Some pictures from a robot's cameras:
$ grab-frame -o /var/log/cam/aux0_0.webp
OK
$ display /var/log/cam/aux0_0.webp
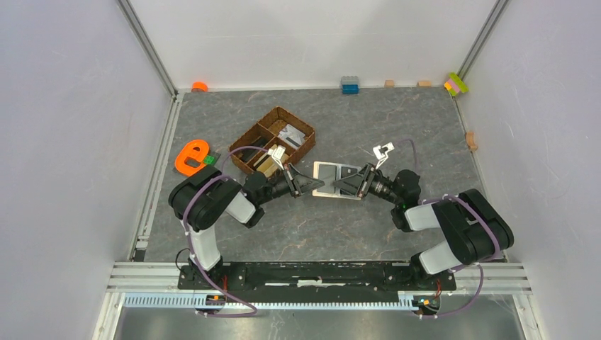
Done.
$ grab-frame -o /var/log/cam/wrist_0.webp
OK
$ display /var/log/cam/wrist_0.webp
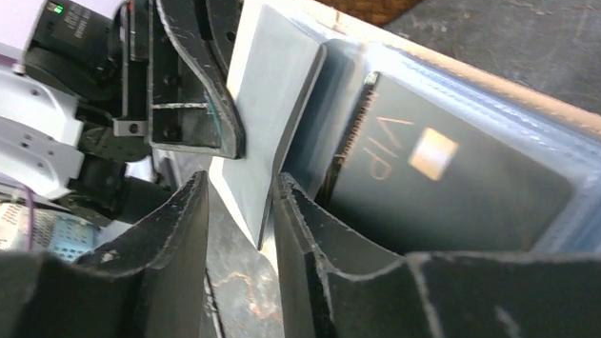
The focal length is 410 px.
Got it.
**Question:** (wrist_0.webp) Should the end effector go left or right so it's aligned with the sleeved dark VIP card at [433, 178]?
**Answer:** Looks like right.

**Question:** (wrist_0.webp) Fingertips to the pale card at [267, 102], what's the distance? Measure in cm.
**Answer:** Estimated at 3.1 cm.

